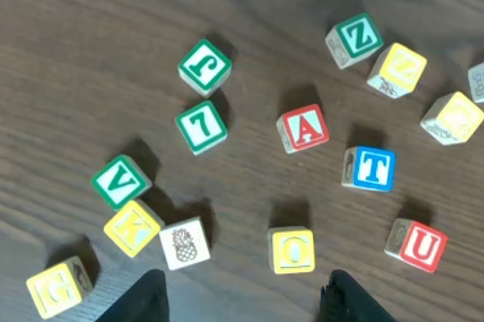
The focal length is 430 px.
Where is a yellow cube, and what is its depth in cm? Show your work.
Location: (401, 65)
Endpoints: (385, 94), (409, 49)
Span in pixels = √((409 − 385)² + (94 − 49)²) = 51 px
Actual span ≈ 3.9 cm
Depth = focal length × actual span ÷ span in pixels = 430 × 3.9 ÷ 51 = 32.9 cm
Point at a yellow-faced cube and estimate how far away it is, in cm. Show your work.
Location: (290, 242)
Endpoints: (290, 228), (293, 273)
Span in pixels = √((293 − 290)² + (273 − 228)²) = 45 px
Actual span ≈ 3.2 cm
Depth = focal length × actual span ÷ span in pixels = 430 × 3.2 ÷ 45 = 30.6 cm
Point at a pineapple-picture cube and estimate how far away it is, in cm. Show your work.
Location: (184, 249)
Endpoints: (163, 250), (206, 237)
Span in pixels = √((206 − 163)² + (250 − 237)²) = 45 px
Actual span ≈ 3.2 cm
Depth = focal length × actual span ÷ span in pixels = 430 × 3.2 ÷ 45 = 30.6 cm
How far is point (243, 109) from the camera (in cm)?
35.0
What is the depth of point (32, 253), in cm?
32.7
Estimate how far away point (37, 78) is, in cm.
34.0
